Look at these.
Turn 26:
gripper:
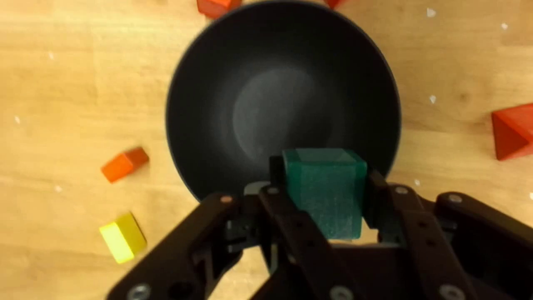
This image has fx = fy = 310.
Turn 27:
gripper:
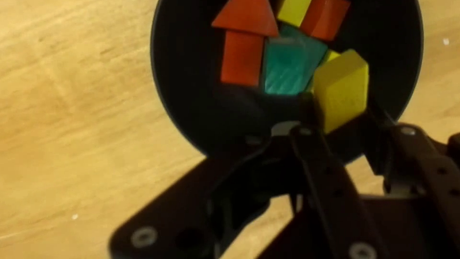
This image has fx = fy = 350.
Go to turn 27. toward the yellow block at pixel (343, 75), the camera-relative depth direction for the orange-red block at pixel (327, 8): closer
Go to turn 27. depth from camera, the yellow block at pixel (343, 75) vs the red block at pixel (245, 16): closer
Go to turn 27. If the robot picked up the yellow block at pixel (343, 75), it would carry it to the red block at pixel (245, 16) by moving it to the left in the frame.
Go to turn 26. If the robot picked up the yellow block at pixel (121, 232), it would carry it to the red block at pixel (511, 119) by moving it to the right in the frame.
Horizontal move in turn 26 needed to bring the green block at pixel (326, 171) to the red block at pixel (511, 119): right.
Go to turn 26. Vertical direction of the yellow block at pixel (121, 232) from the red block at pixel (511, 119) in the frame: down
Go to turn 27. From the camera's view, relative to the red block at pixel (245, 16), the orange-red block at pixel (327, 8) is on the right.
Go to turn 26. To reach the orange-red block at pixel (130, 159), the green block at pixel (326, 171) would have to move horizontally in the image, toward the left.
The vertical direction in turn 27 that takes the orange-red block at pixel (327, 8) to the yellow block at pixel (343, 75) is down.
